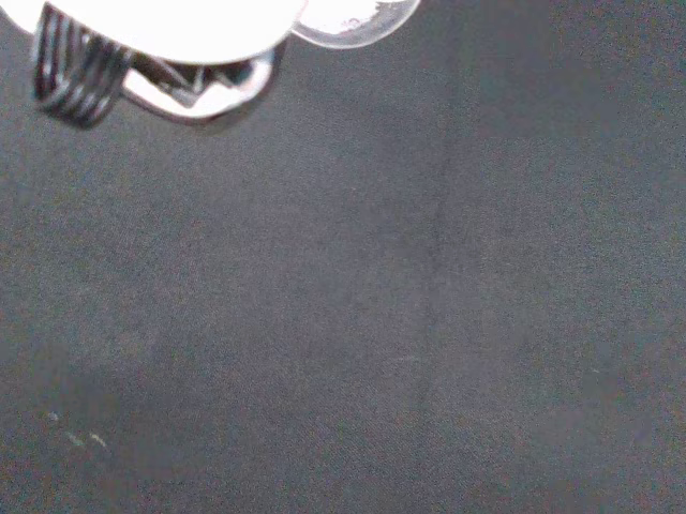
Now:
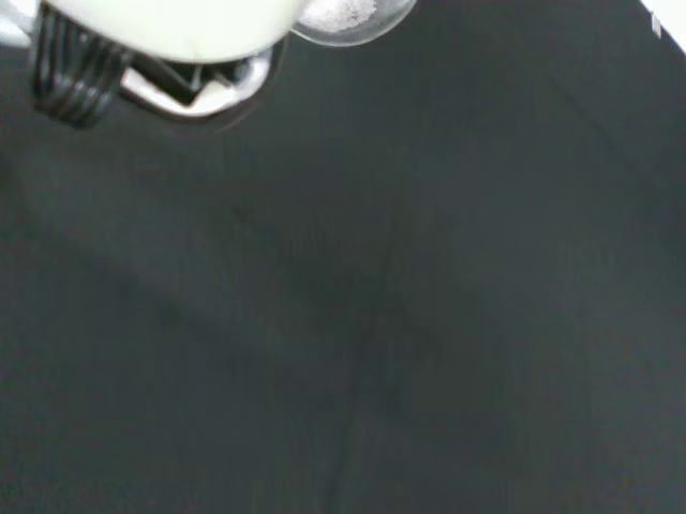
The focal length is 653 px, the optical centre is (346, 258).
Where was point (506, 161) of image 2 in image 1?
[631, 133]
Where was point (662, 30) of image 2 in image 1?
out of view
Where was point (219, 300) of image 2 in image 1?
out of view
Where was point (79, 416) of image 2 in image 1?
out of view
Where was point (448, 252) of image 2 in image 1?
[553, 330]
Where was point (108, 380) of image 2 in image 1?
out of view
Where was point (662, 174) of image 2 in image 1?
out of view
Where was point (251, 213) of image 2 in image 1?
[112, 402]
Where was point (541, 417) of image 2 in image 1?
out of view
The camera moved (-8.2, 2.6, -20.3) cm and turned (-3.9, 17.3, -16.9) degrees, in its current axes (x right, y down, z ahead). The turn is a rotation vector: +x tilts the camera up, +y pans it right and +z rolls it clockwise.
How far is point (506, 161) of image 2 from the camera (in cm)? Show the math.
Same point in image 1: (631, 133)
Lens distortion: small
Corrected for the turn = (631, 133) rotated by (3.9, -17.3, 16.9) degrees = (450, 154)
Shift in x = 450 − 506 = -56 px
Pixels from centre = 450 − 346 = 104 px
Depth = (focal length × move right − pixels from centre × move ahead) / shift = (653 × (-8.2) − 104 × (-20.3)) / (-56) = (-5354.6 − (-2111.2)) / (-56) = -3243.4 / (-56) = 57.9 cm
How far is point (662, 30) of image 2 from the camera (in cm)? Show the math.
Same point in image 1: out of view, so can't triangulate
Estimated depth ≈ 95.7 cm
